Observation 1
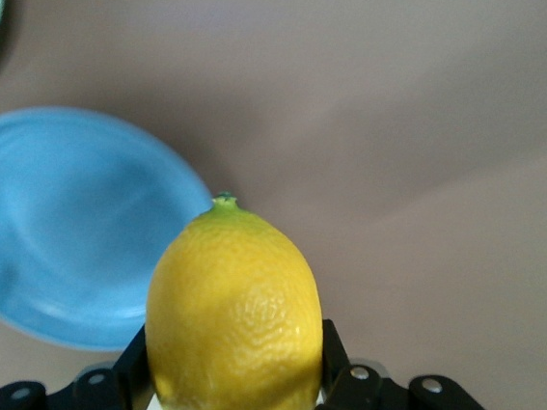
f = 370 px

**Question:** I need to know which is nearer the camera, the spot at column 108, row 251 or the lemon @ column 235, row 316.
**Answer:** The lemon @ column 235, row 316.

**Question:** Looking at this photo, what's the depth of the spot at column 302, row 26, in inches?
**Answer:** 8.2 in.

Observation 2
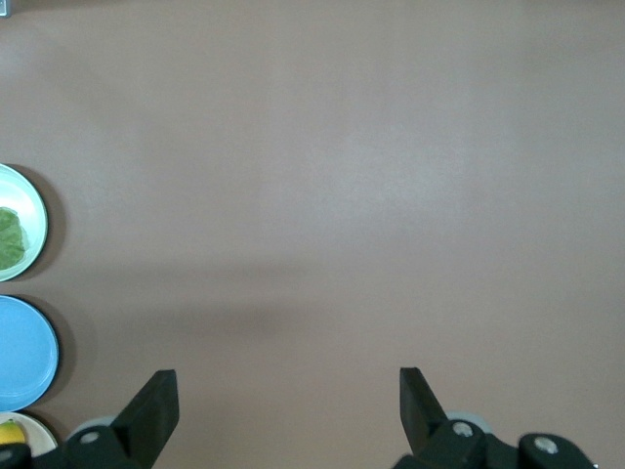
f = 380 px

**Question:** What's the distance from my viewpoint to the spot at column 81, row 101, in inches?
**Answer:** 24.1 in.

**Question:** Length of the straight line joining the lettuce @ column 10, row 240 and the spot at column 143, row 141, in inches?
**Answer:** 10.8 in.

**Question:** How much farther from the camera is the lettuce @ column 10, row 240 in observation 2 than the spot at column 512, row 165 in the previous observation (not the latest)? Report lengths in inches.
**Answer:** 14.2 in.

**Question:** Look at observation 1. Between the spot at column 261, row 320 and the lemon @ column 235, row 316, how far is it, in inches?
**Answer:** 0.3 in.

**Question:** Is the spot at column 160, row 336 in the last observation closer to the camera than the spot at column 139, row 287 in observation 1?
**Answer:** No.

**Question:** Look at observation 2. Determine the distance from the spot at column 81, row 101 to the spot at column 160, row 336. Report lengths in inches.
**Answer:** 16.2 in.

